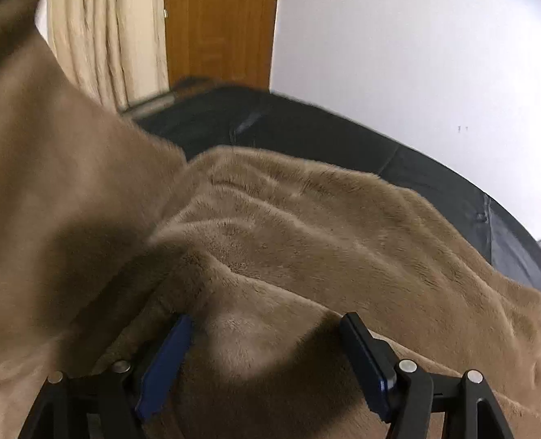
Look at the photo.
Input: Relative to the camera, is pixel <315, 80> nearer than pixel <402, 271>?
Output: No
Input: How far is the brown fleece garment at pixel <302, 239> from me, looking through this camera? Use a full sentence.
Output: The estimated depth of the brown fleece garment at pixel <302, 239> from the camera is 5.9 inches.
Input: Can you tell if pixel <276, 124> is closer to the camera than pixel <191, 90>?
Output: Yes
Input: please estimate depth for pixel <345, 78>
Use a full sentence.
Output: Pixel <345, 78> appears at a camera distance of 47.9 inches.
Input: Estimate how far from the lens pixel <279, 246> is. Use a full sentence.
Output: Pixel <279, 246> is at a depth of 5.7 inches.
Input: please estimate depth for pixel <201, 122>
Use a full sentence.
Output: In this image, the depth of pixel <201, 122> is roughly 12.6 inches.
